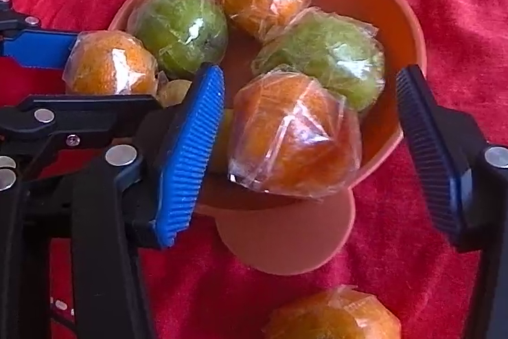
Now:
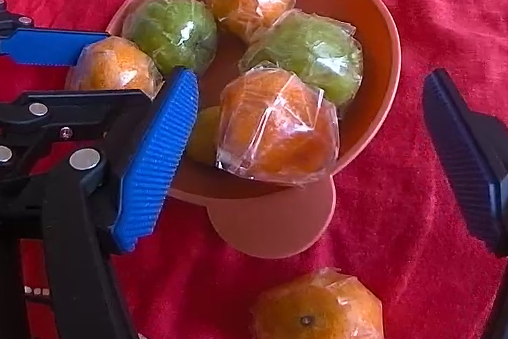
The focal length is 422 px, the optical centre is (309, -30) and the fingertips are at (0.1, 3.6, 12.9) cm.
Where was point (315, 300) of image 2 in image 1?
[333, 322]
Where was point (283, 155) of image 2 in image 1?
[301, 167]
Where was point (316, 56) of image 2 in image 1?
[337, 58]
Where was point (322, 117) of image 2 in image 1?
[344, 126]
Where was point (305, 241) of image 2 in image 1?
[321, 257]
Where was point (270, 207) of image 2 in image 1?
[284, 220]
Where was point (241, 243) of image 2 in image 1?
[252, 257]
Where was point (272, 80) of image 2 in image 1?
[291, 85]
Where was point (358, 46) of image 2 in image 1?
[380, 48]
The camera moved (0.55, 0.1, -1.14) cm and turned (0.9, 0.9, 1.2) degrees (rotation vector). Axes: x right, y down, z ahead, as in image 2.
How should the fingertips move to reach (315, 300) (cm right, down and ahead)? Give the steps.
Same point in image 1: (333, 322)
Lens distortion: too large to triangulate
Depth by eye ≈ 10.0 cm
Right of the camera ≈ 0.2 cm
Down from the camera ≈ 10.1 cm
Offset = (right, down, depth) - fingertips = (0.2, 10.1, 10.0) - (0.1, 3.6, 12.9) = (0.1, 6.5, -2.9) cm
Between the fingers? no
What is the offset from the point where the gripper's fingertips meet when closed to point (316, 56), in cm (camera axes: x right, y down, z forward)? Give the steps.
Same point in image 1: (337, 58)
Lens distortion: small
Without the rotation = (337, 58) rotated by (-0.9, -0.9, -1.2) degrees = (332, 64)
Disparity in x = 332 - 316 = 16 px
Pixels from centre = 332 - 309 = 23 px
Depth = (focal length · move right - pixels from centre · move ahead) / disparity = (422 · 0.55 - 23 · (-1.14)) / 16 = (232.1 - (-26.22)) / 16 = 258.32 / 16 = 16.1 cm
Right of the camera = (x - centre x) · depth / focal length = (316 - 309) · 16.1 / 422 = 0.3 cm
Down from the camera = (y - centre y) · depth / focal length = (56 - (-30)) · 16.1 / 422 = 3.3 cm
Offset = (right, down, depth) - fingertips = (0.3, 3.3, 16.1) - (0.1, 3.6, 12.9) = (0.2, -0.3, 3.2) cm
Between the fingers? no
